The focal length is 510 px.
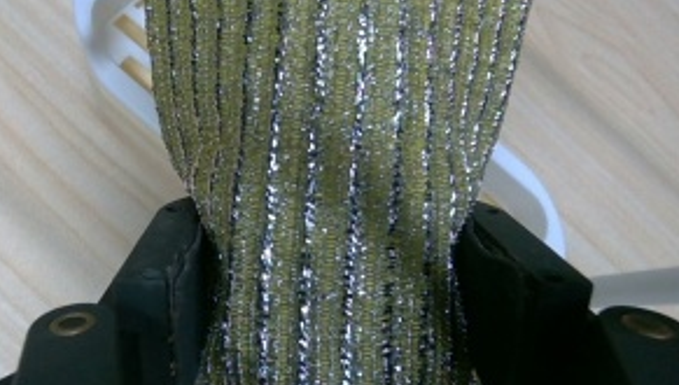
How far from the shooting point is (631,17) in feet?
0.75

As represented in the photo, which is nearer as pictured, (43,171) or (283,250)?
(283,250)

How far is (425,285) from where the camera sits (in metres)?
0.08

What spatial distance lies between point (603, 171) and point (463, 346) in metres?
0.15

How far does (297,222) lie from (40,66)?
12.3 cm

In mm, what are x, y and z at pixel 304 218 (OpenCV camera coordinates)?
(-5, 4, 77)

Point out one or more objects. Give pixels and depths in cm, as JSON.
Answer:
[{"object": "white rack", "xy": [108, 3], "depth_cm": 13.8}, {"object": "glittery cloth", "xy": [337, 134], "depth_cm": 7.4}]

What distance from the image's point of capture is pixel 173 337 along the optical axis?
72mm

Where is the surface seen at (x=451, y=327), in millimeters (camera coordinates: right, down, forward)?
(18, 22, 85)

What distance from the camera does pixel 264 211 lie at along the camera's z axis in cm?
7.7

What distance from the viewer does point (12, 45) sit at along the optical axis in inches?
5.88

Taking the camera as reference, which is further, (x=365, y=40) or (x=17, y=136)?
(x=17, y=136)

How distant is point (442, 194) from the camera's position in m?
0.08

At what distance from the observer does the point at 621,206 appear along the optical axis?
20.4 centimetres

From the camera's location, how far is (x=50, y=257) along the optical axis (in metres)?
0.14

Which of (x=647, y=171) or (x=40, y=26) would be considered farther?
(x=647, y=171)

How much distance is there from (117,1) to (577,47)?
17.7 cm

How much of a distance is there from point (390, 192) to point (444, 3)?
2.8 cm
